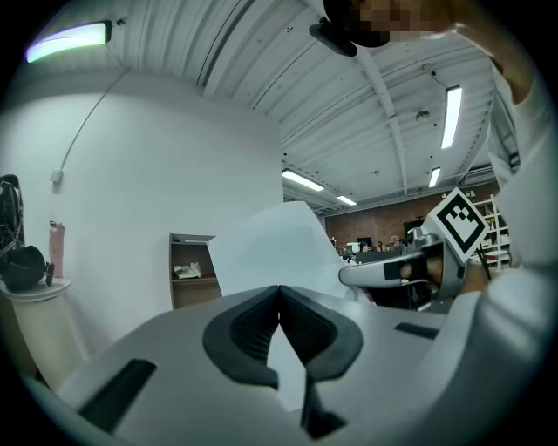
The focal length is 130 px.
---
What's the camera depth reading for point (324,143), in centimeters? 197cm
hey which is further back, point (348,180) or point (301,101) point (348,180)
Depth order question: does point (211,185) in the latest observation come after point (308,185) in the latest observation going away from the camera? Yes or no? no
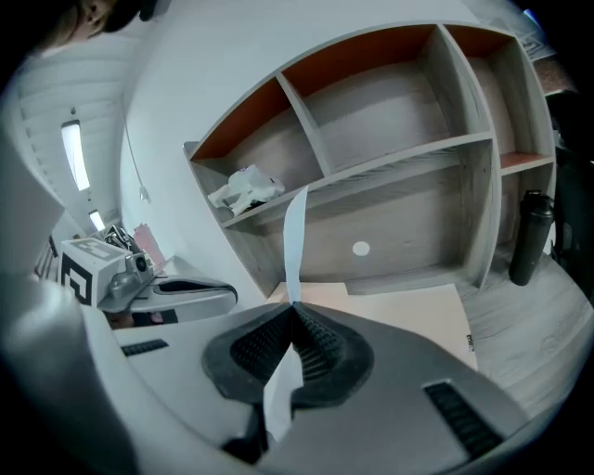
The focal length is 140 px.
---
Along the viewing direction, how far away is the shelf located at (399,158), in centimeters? 16cm
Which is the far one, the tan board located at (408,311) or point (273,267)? point (273,267)
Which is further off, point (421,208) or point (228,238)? point (228,238)
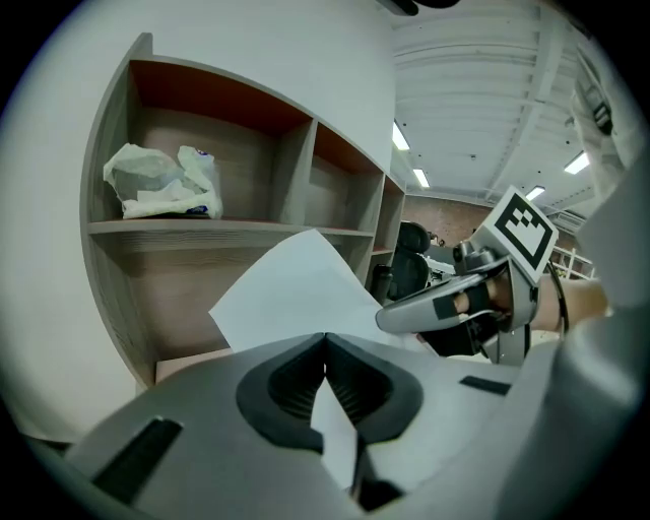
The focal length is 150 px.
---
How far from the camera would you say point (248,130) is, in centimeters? 25cm
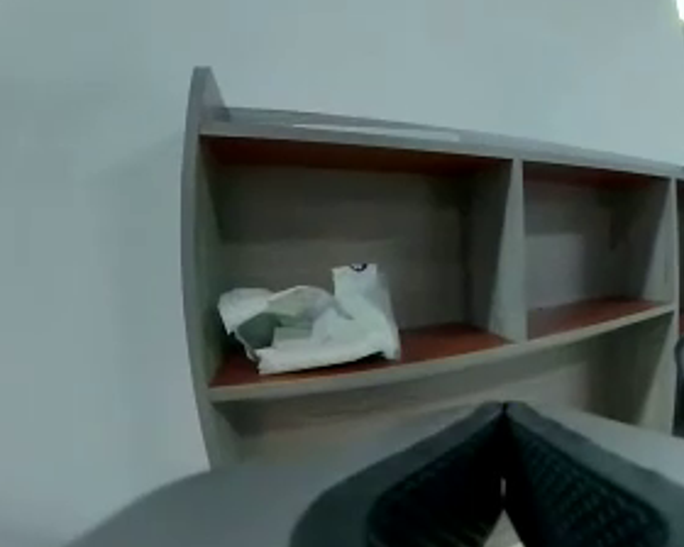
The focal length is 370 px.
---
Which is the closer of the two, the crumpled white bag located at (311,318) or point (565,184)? the crumpled white bag located at (311,318)
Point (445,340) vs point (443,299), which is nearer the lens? point (445,340)
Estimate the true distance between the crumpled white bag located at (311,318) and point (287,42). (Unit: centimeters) 34cm
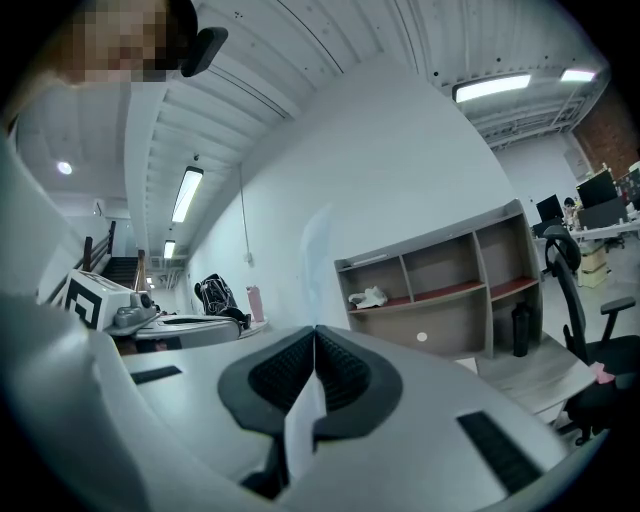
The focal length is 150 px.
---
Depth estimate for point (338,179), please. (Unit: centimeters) 90cm
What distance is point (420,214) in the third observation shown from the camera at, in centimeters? 430cm
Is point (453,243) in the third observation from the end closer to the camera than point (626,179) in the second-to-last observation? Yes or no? no
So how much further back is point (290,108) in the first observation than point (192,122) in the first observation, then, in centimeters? 52cm
